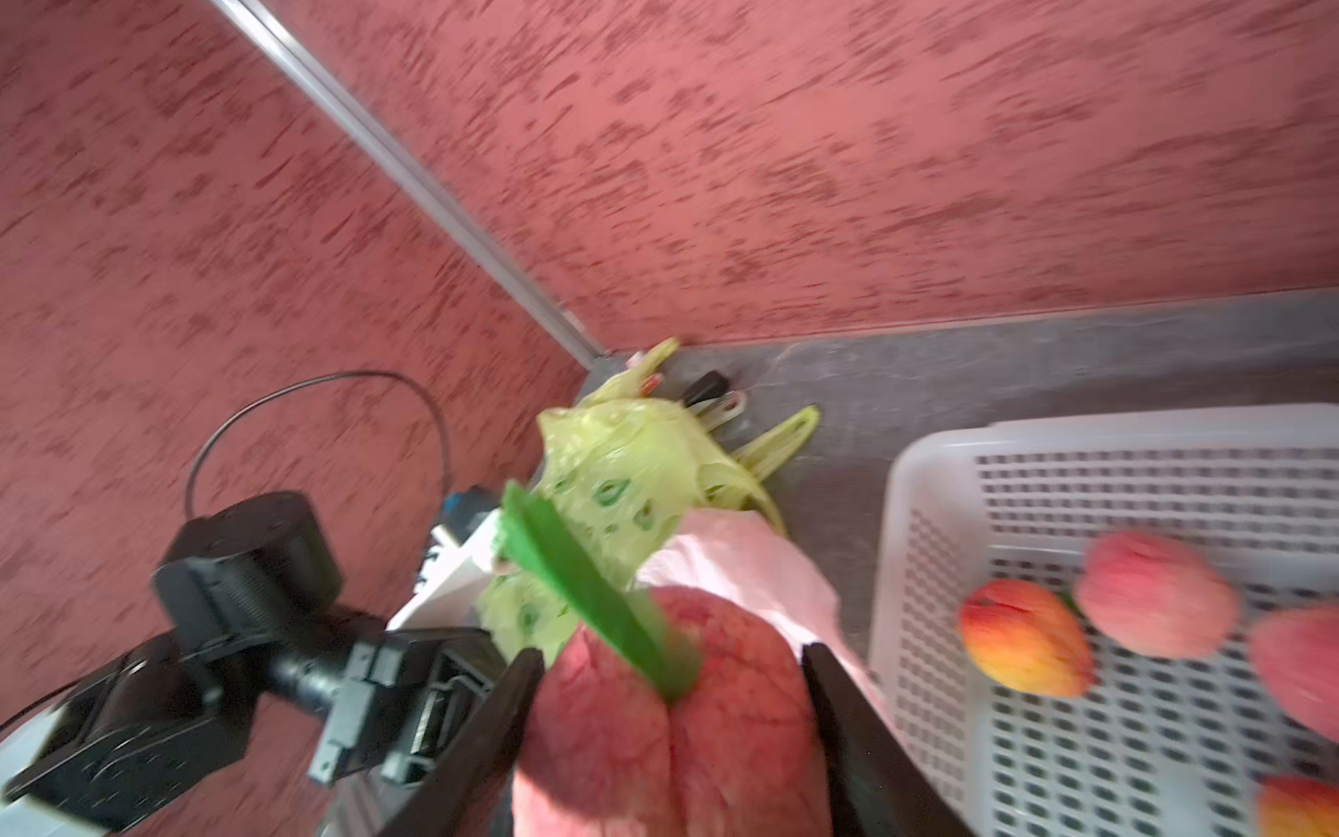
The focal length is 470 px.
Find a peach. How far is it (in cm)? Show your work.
Pixel: (1020, 629)
Edge pixels: (988, 676), (1067, 609)
Size in the image = √((1067 - 988)² + (676 - 609)²) = 104 px
True size ≈ 6.1 cm
Depth = focal length · true size / size in the image = 470 · 6.1 / 104 = 27.6 cm
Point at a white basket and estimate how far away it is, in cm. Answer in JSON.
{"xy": [1151, 757], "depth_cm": 26.9}
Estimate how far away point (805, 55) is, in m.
0.371
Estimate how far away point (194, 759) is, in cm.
25.1
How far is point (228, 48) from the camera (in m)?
0.580
